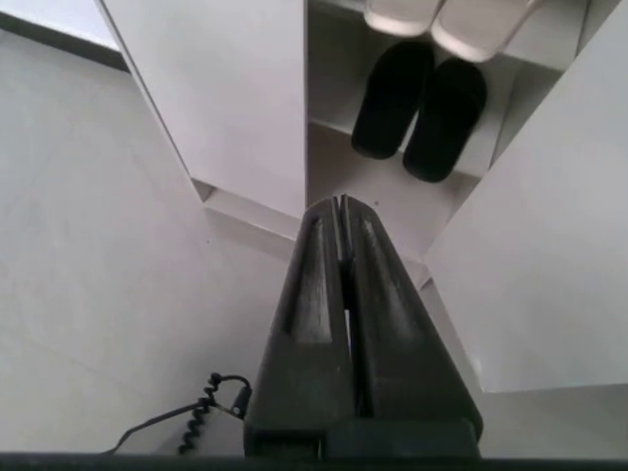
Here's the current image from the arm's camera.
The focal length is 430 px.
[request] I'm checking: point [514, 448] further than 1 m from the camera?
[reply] no
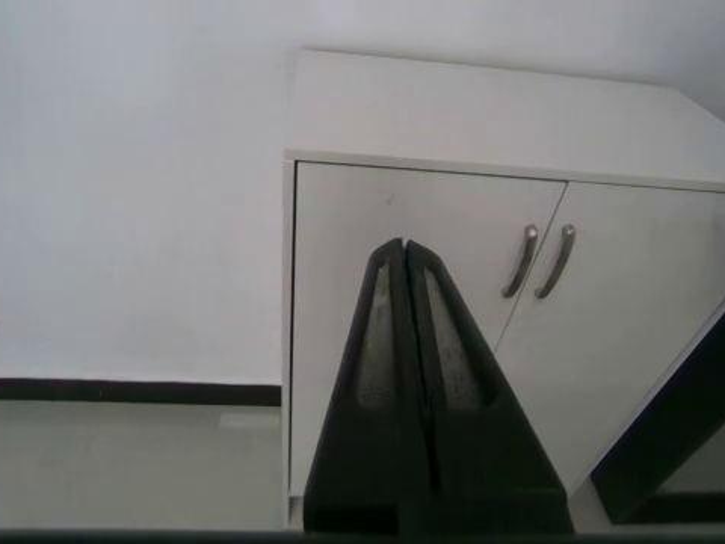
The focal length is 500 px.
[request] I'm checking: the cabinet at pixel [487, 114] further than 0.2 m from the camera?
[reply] yes
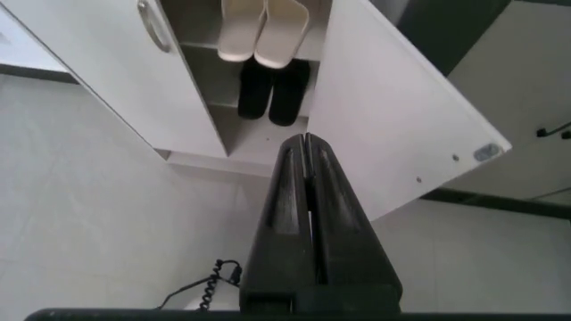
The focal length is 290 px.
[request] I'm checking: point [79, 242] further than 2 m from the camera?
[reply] no
